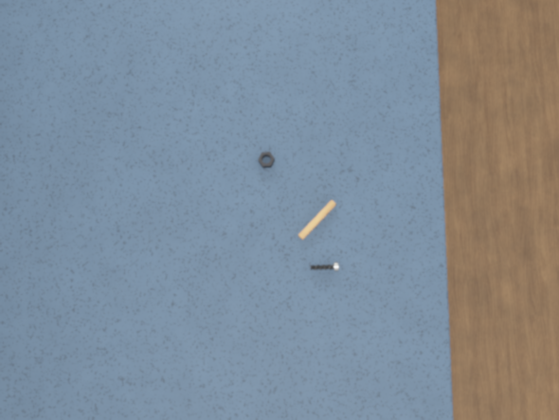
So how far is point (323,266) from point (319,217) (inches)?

2.6

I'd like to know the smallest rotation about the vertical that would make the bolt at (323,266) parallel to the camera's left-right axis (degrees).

1

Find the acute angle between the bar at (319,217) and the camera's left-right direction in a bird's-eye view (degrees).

46

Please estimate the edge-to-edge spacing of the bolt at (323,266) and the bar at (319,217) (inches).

1.4

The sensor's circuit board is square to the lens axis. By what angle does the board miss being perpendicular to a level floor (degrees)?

78

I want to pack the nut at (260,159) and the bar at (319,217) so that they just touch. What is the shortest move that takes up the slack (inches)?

3.5

